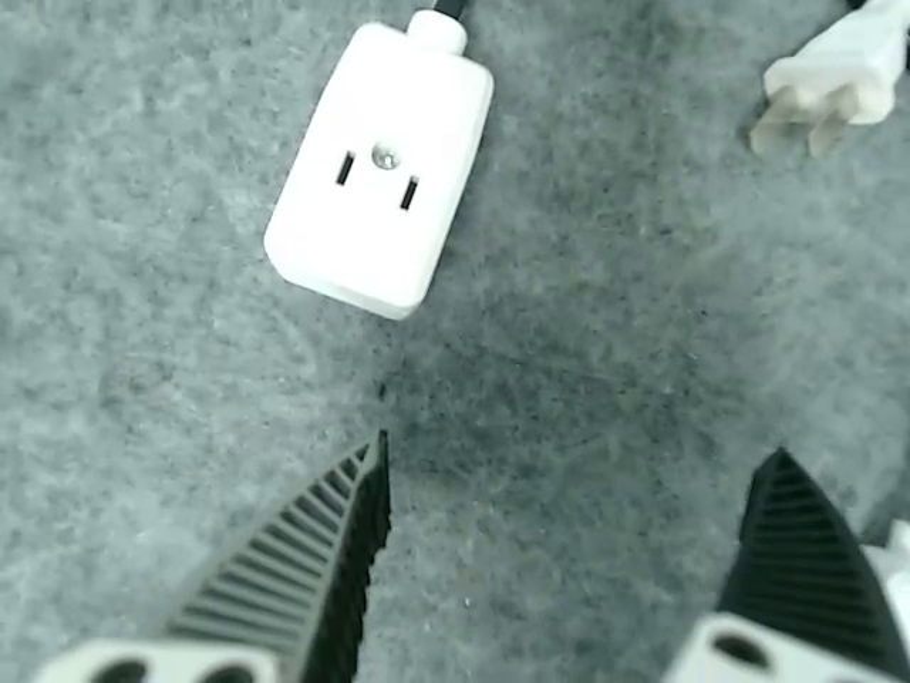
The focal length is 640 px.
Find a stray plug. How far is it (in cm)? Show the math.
Position in the image: (832, 78)
Edges: (809, 42), (863, 124)
Span in pixels = √((863 - 809)² + (124 - 42)²) = 98 px
Physical span ≈ 2.1 cm
Distance from the camera = focal length × physical span / span in pixels = 640 × 2.1 / 98 = 13.7 cm
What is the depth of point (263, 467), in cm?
13.4
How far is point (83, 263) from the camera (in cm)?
12.9
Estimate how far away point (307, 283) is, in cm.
12.1
